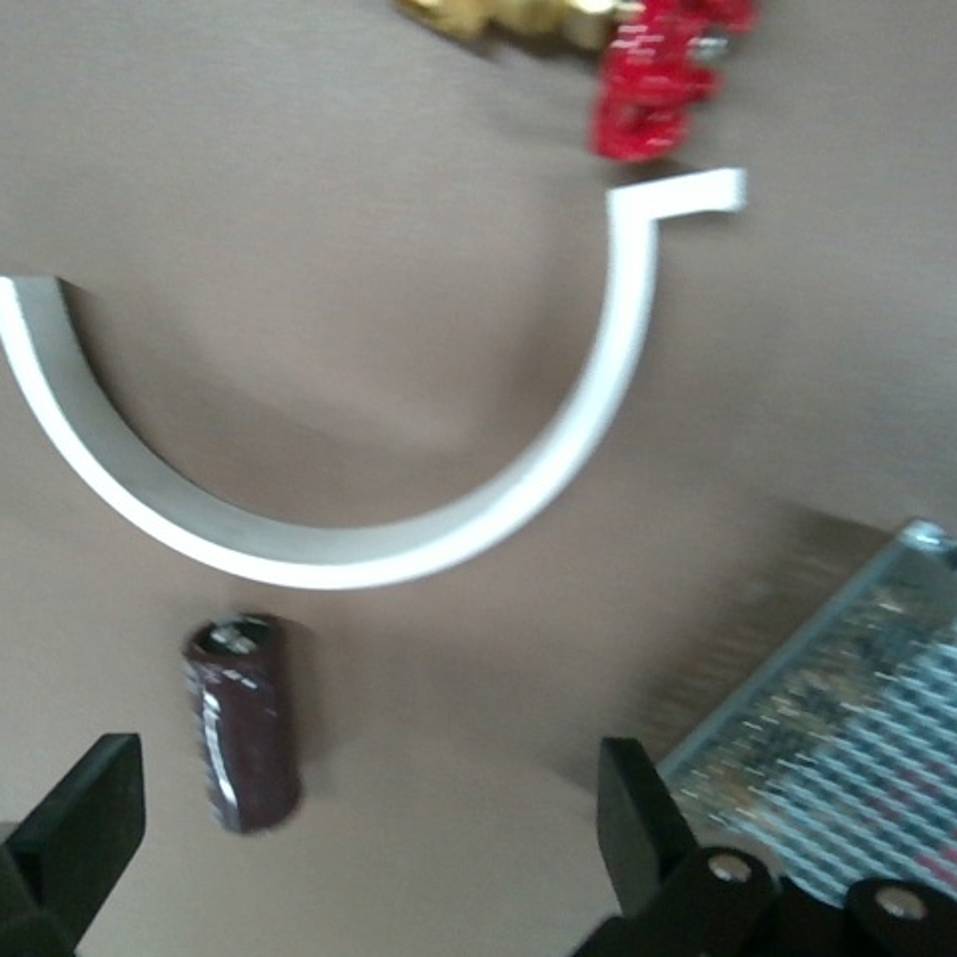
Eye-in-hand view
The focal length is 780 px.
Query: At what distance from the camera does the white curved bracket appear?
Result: About 214 millimeters from the camera.
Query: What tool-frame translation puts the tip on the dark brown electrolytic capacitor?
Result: 42 millimeters to the left, 5 millimeters up and 60 millimeters forward, relative to the hand.
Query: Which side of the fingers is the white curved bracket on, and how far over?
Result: 46 millimeters to the left to line up with the white curved bracket.
